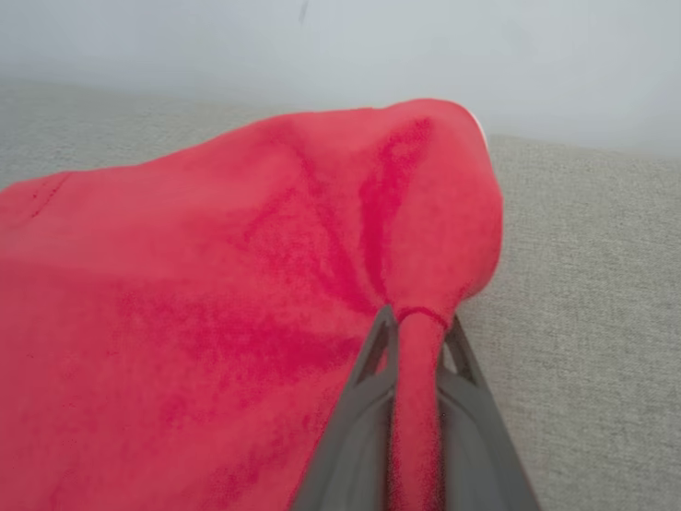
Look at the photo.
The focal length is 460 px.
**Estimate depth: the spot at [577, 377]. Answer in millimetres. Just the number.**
144

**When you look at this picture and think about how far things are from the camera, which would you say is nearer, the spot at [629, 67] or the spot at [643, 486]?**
spot at [643, 486]

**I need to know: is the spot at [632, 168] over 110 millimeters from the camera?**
Yep

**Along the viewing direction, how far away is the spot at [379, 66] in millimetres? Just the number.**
398

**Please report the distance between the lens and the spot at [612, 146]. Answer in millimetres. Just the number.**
371

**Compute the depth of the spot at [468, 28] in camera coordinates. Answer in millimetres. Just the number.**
352

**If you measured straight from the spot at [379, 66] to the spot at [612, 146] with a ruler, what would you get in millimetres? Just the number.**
214

